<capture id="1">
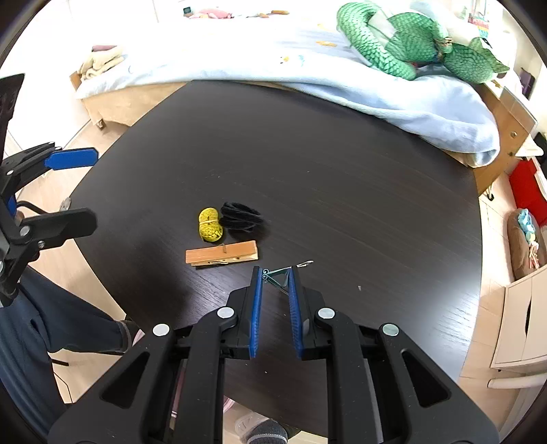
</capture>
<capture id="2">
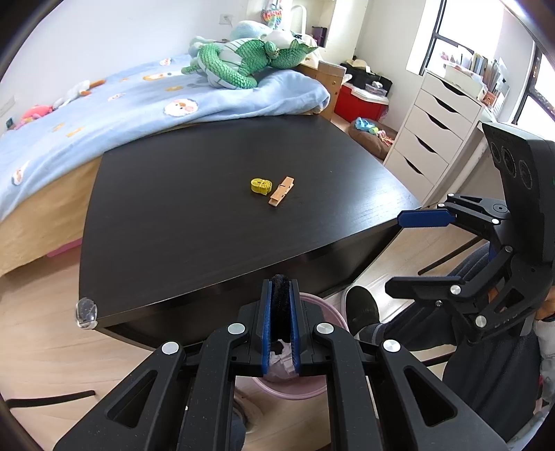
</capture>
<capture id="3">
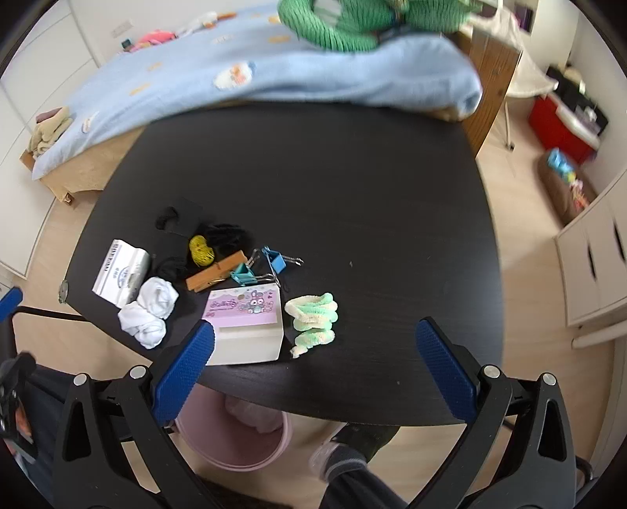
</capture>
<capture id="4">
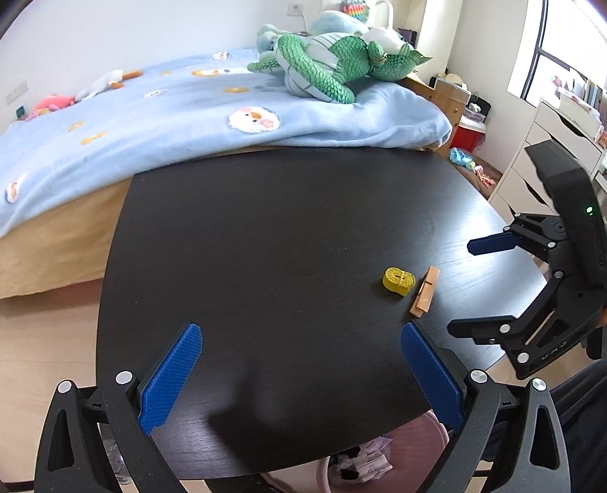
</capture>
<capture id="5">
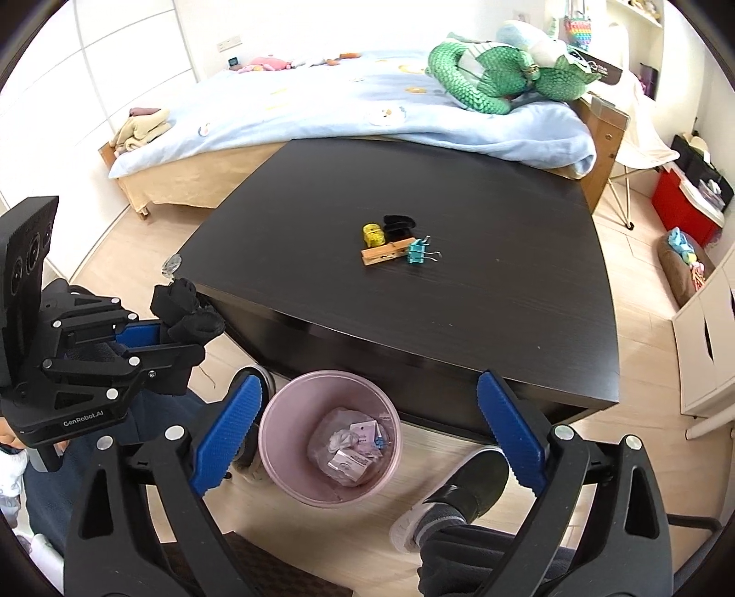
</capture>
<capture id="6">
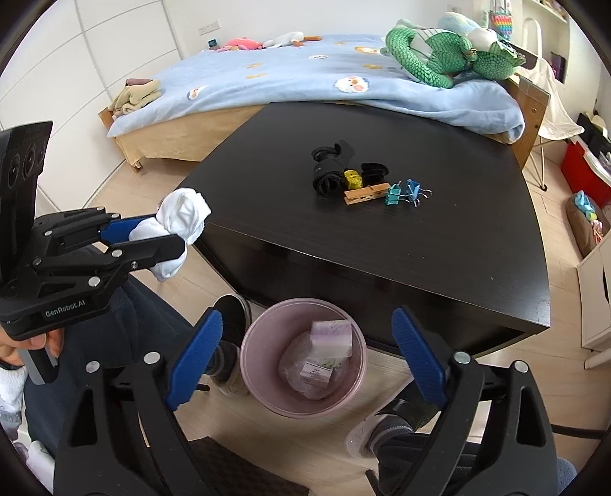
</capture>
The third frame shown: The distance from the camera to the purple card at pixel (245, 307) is 7.1 inches.
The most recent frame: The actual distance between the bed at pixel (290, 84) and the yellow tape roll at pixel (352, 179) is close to 15.8 inches.
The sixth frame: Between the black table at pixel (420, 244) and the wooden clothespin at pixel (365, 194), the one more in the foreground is the black table.
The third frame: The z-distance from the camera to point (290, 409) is 6.3 inches.
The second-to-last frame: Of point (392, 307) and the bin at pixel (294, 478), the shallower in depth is point (392, 307).
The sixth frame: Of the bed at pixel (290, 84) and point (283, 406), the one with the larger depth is the bed at pixel (290, 84).
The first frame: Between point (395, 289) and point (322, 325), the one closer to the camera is point (322, 325).
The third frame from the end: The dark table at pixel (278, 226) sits 10.4 inches from the camera.
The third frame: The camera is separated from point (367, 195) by 9.3 inches.
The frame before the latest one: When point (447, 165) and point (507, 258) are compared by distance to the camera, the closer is point (507, 258).
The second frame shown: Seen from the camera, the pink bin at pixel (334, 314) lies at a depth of 15.5 inches.
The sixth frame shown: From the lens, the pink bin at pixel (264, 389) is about 14.3 inches away.
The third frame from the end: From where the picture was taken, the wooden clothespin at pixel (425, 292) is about 8.3 inches away.
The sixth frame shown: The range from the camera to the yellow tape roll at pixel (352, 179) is 11.3 inches.
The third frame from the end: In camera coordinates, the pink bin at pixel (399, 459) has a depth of 13.2 inches.
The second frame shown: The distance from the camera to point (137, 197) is 10.8 inches.
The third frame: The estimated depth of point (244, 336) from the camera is 7.2 inches.
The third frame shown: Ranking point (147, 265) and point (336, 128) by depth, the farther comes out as point (336, 128).
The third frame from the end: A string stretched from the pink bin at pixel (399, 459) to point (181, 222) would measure 22.6 inches.
